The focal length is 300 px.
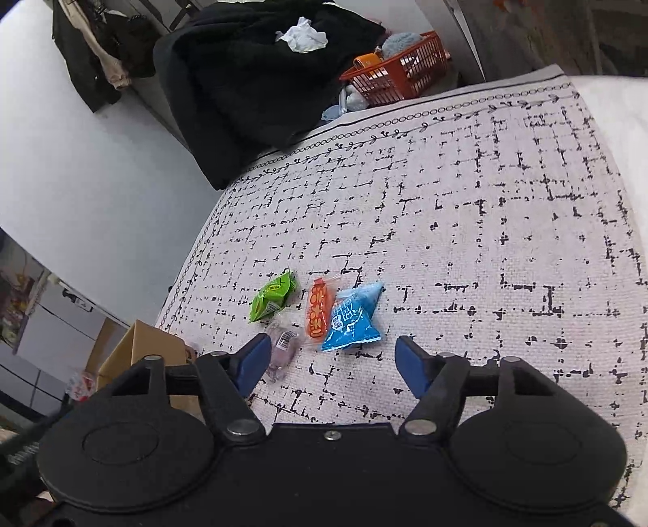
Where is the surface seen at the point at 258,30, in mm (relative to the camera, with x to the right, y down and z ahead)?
(-151, -482, 461)

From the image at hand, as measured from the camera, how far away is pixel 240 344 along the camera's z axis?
0.320 meters

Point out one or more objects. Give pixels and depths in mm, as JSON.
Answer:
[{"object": "blue packet", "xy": [352, 318], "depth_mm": 222}, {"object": "purple wrapper", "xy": [283, 350], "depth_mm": 257}, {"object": "orange packet", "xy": [318, 310], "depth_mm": 250}, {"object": "orange basket", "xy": [399, 71], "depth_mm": 377}, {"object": "green packet", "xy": [273, 300], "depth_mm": 304}]

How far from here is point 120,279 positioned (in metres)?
1.134

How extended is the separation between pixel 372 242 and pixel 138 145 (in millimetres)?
1444

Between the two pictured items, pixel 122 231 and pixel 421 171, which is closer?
pixel 421 171

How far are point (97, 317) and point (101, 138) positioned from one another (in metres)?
1.579

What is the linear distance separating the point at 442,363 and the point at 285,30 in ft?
2.234

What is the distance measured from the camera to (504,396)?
6.2 centimetres

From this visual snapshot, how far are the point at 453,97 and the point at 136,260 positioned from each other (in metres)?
1.399

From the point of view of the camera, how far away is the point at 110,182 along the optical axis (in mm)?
1071

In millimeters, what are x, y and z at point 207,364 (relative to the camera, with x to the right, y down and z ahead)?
(-39, 30, 85)

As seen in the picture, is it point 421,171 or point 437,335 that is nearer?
point 437,335

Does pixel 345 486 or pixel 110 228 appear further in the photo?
pixel 110 228

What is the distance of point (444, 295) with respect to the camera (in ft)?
0.684

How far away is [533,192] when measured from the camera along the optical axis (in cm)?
20.4

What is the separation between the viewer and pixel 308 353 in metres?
0.259

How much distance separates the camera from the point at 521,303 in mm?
171
